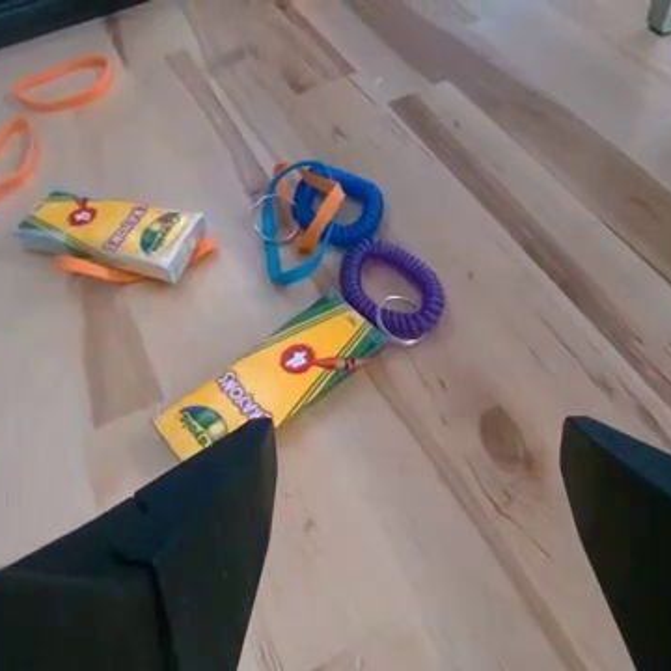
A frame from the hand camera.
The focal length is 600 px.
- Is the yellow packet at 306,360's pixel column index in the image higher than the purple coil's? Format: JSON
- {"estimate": "no"}
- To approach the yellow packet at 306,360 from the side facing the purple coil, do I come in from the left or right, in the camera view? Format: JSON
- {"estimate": "right"}
